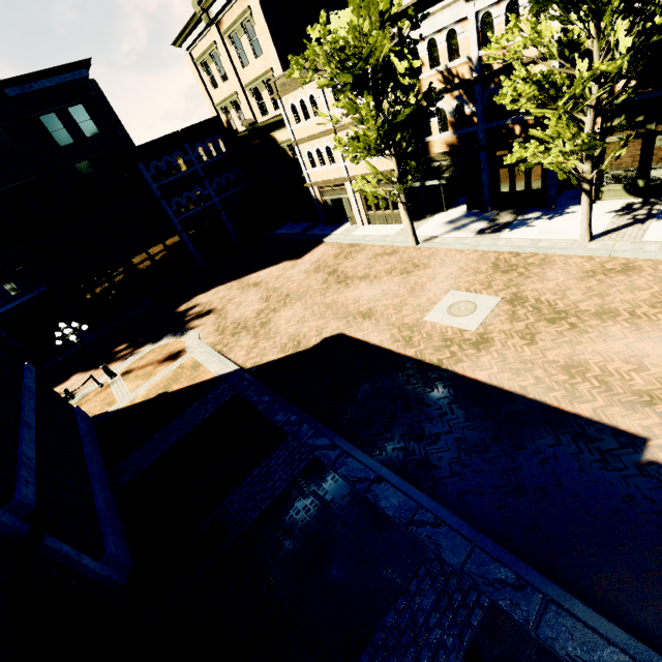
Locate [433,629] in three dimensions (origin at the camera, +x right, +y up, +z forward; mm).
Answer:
(1766, -5121, 5680)

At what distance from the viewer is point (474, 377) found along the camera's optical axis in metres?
9.77

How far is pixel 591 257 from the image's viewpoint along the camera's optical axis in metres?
12.2

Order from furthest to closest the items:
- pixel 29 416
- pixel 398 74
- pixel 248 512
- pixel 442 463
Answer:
pixel 398 74 > pixel 29 416 > pixel 248 512 > pixel 442 463

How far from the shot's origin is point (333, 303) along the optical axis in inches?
635

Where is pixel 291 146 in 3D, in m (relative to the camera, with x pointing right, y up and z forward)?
(-2.95, 13.67, 24.50)

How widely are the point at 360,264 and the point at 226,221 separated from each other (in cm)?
1692

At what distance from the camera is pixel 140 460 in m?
11.7

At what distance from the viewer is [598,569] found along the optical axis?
5.68 metres

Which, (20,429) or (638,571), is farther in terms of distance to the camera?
(20,429)

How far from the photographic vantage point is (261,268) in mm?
23859

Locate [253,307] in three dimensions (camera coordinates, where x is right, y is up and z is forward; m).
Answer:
(-4.41, 1.33, 18.95)

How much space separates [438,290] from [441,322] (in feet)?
7.46

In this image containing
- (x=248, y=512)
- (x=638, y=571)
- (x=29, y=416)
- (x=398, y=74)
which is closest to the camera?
(x=638, y=571)

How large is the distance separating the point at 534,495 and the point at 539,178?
14.9m

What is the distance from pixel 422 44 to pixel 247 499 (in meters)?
20.1

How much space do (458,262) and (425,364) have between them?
21.9 ft

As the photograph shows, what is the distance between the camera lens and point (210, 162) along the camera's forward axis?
1104 inches

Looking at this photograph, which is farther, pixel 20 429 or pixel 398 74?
pixel 398 74

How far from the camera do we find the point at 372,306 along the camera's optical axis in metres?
14.7

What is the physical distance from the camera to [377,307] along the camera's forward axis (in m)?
14.5

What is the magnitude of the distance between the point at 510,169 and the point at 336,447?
1564 cm

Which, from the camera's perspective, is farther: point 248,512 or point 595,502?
point 248,512
